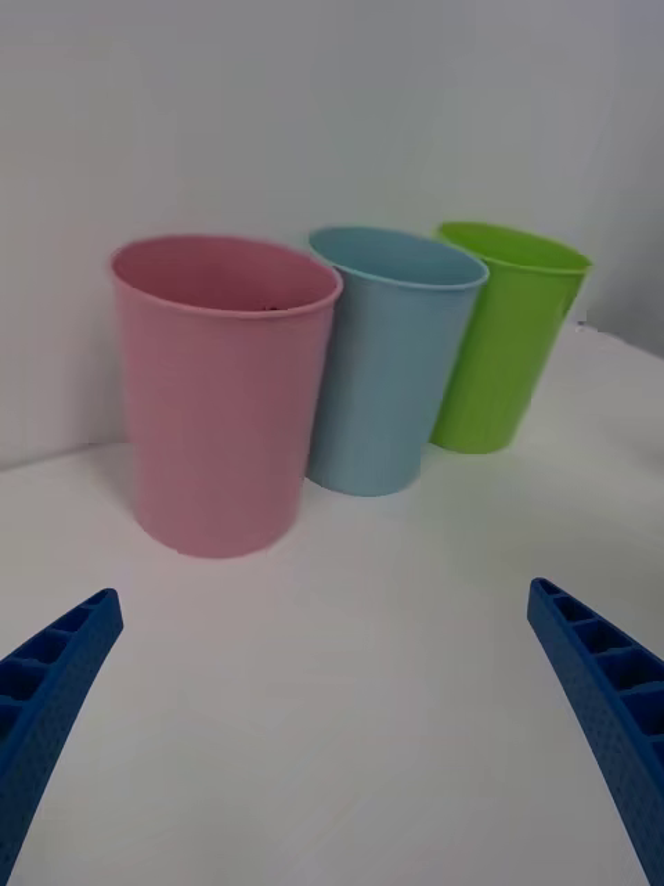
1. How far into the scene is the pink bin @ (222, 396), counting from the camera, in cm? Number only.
35.9
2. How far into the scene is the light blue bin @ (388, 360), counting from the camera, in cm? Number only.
45.2
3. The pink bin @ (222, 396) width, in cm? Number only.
14.0
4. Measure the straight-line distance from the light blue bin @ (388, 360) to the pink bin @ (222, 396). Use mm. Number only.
156
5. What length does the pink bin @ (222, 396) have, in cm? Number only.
26.5
